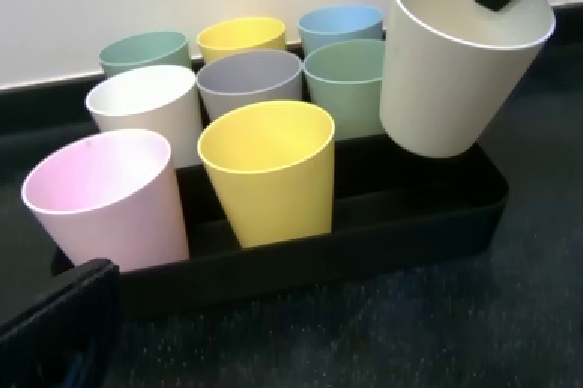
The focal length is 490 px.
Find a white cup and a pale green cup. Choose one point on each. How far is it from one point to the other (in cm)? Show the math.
White cup: pixel (463, 48), depth ≈ 21.2 cm
Pale green cup: pixel (343, 65), depth ≈ 39.5 cm
Difference in the image plane ≈ 5.2 cm
Depth difference = 39.5 − 21.2 = 18.3 cm
Distance = √(difference in the image plane² + depth difference²) = √(5.2² + 18.3²) = 19.0 cm
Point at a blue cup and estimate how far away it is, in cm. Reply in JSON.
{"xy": [340, 17], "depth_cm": 44.3}
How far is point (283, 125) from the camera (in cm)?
31.0
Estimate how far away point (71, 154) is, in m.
0.28
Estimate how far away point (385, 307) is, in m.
0.28
